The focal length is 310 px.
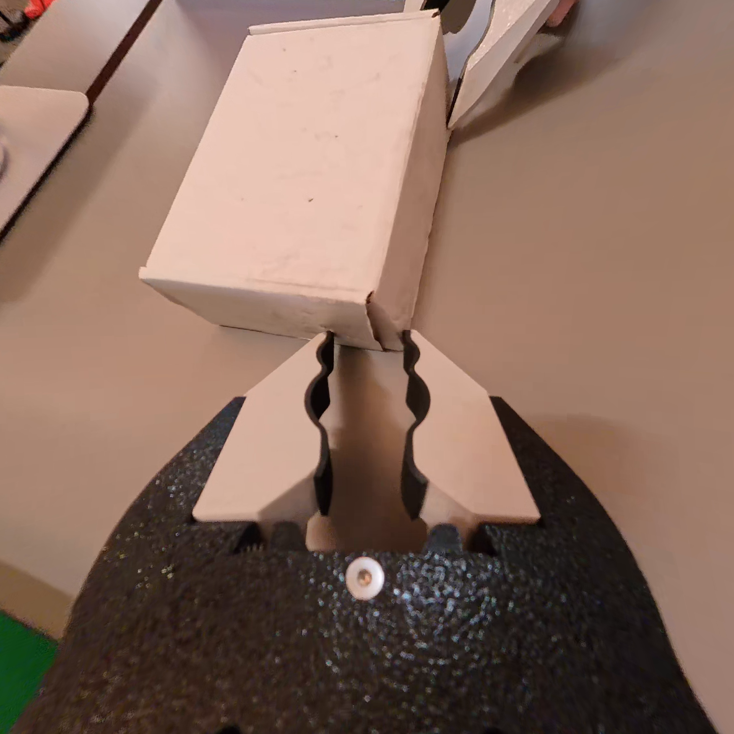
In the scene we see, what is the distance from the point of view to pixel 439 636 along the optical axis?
44 mm

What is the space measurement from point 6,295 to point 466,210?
330 mm

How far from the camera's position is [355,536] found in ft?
0.448

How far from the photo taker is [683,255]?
14.4 cm

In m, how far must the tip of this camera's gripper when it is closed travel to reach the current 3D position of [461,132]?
0.148

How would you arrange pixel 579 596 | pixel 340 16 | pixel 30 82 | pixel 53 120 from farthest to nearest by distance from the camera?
pixel 30 82 > pixel 53 120 > pixel 340 16 > pixel 579 596

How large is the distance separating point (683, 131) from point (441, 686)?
25.8cm

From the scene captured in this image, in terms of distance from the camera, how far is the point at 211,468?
72mm

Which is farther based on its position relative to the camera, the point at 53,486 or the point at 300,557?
the point at 53,486

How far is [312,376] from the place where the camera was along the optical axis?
103 millimetres

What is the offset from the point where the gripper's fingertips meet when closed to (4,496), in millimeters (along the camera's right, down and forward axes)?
(-210, 89, 26)

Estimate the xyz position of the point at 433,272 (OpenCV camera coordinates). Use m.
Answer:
(0.036, -0.051, 0.167)

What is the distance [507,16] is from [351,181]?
0.116 metres

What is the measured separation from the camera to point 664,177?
156mm

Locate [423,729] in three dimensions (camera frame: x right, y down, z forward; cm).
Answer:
(0.7, 4.3, 3.7)

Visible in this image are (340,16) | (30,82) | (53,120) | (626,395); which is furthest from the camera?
(30,82)

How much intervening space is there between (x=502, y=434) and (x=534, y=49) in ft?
0.852

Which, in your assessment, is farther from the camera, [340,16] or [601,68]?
[340,16]

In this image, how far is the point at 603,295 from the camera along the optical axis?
0.146 m

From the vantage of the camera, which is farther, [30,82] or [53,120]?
[30,82]

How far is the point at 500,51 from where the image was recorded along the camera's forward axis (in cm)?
15.3

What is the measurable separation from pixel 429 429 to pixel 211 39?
1.297 feet

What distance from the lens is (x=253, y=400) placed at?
93 millimetres

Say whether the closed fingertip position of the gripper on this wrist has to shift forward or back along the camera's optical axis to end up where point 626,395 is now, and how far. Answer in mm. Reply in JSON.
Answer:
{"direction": "back", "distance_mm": 21}

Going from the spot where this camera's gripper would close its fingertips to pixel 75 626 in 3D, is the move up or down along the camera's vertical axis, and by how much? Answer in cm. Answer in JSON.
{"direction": "down", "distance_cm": 5.4}

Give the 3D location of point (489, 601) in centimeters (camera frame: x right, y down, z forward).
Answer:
(1.9, 3.6, 4.7)

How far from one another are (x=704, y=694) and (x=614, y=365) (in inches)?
4.49
